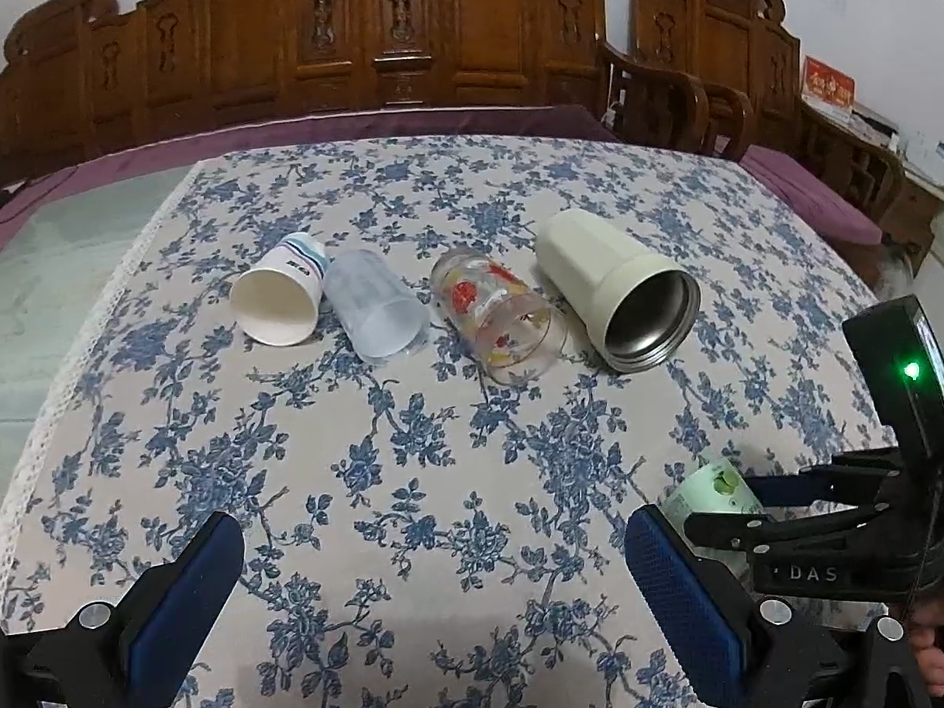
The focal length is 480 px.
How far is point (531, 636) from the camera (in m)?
0.220
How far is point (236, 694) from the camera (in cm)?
19.2
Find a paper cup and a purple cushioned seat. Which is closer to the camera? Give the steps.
Paper cup: pixel (274, 298), depth ≈ 33.9 cm
Purple cushioned seat: pixel (787, 179), depth ≈ 95.6 cm
Comparison: 33.9 < 95.6
Closer: paper cup
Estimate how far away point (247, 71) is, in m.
1.091
